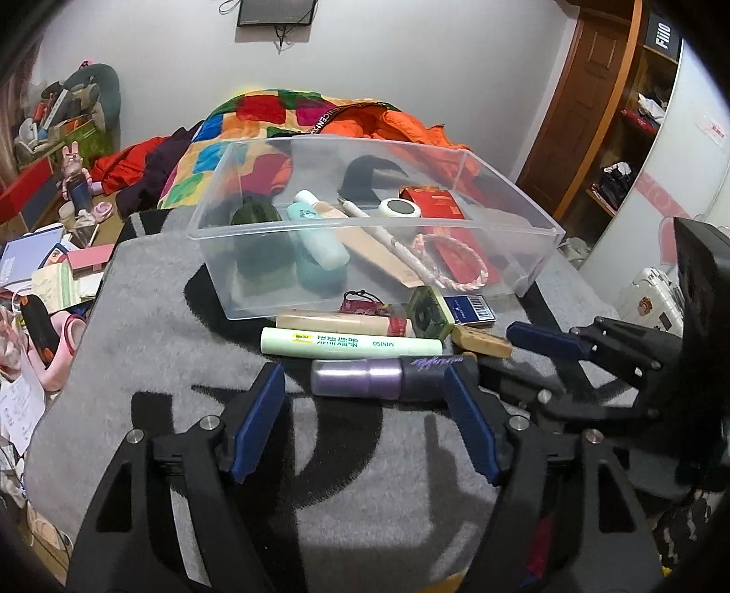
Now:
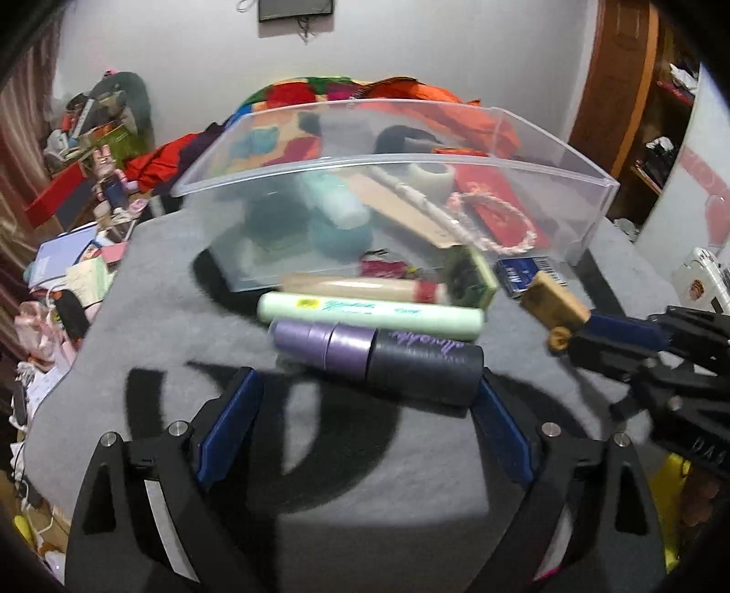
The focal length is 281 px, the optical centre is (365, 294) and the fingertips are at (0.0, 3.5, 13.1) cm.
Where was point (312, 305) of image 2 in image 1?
[306, 339]
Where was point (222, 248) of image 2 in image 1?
[217, 281]
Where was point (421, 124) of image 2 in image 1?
[388, 153]
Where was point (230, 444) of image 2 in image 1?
[261, 437]
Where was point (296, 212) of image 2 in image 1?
[284, 251]
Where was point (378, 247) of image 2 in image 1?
[356, 286]
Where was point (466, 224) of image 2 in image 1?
[429, 263]
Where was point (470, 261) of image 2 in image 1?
[433, 300]
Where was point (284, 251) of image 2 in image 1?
[271, 285]
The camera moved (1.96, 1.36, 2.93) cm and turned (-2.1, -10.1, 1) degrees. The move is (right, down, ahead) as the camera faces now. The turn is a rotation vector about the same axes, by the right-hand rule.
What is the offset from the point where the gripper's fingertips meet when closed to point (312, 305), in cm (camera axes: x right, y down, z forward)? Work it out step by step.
Same point in image 1: (306, 339)
Lens distortion: small
Corrected for the turn = (306, 339) rotated by (2.1, 10.1, -1) degrees = (357, 328)
Parallax in x = 357 − 312 = 45 px
Pixels from centre = 357 − 365 = -8 px
Depth = (focal length × move right − pixels from centre × move ahead) ÷ parallax = (281 × 1.96 − (-8) × 2.93) ÷ 45 = (550.76 − (-23.44)) ÷ 45 = 574.2 ÷ 45 = 12.8 cm
Right of the camera = (x − centre x) × depth ÷ focal length = (312 − 365) × 12.8 ÷ 281 = -2.4 cm
Down from the camera = (y − centre y) × depth ÷ focal length = (305 − 294) × 12.8 ÷ 281 = 0.5 cm
Offset = (right, down, depth) − fingertips = (-2.4, 0.5, 12.8) − (0.0, 3.5, 13.1) = (-2.4, -3.0, -0.3) cm
Would the fingertips close on that exact spot? no
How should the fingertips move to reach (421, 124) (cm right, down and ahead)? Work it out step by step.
Same point in image 1: (388, 153)
Lens distortion: too large to triangulate
Estimated depth ≈ 23.0 cm
Right of the camera ≈ 5.4 cm
Down from the camera ≈ -16.3 cm
Offset = (right, down, depth) − fingertips = (5.4, -16.3, 23.0) − (0.0, 3.5, 13.1) = (5.4, -19.8, 9.9) cm
Would the fingertips close on that exact spot? no
